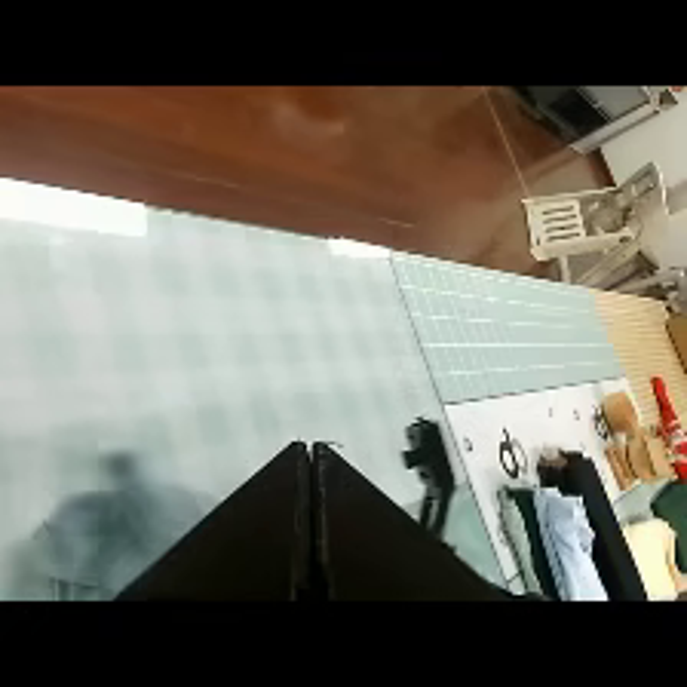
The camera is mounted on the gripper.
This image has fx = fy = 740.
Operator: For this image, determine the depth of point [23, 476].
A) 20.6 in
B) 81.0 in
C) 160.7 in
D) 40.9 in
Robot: A)
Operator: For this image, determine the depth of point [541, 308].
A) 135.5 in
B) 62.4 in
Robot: B)
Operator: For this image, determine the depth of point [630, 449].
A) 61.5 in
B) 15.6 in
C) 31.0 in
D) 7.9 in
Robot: A)
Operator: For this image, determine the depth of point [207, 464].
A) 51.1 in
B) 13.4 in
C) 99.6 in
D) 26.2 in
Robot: D)
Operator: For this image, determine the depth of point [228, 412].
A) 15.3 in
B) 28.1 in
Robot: B)
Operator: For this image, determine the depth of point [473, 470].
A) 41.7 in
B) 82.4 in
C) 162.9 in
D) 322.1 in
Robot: A)
